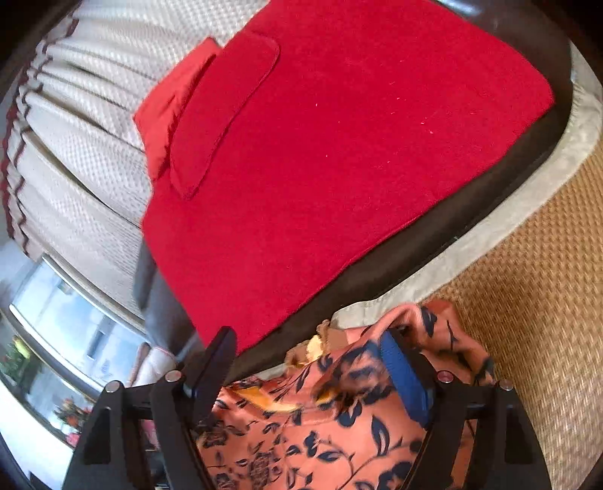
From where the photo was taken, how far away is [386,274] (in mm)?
229

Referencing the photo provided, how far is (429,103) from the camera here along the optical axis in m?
0.15

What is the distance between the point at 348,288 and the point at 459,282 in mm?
126

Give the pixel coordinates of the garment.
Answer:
(324, 445)

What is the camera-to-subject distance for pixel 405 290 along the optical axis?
19.9cm

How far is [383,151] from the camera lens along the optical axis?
0.617 ft

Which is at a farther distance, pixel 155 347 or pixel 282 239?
pixel 155 347

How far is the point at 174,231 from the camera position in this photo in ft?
1.34

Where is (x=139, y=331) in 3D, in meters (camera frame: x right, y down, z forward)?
(-0.992, 0.398, 1.097)

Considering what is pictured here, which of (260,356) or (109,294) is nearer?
(260,356)

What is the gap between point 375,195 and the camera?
0.670 ft

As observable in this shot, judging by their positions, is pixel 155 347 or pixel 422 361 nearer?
pixel 422 361

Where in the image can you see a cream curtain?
[83, 143]

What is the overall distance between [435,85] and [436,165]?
0.08m

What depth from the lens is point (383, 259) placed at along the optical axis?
22.4 cm

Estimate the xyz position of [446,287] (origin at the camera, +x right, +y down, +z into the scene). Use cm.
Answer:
(11.5, 1.8, 16.4)

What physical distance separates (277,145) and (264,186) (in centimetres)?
5.2

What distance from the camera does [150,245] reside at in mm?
510

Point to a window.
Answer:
(56,332)

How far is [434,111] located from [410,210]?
0.10m
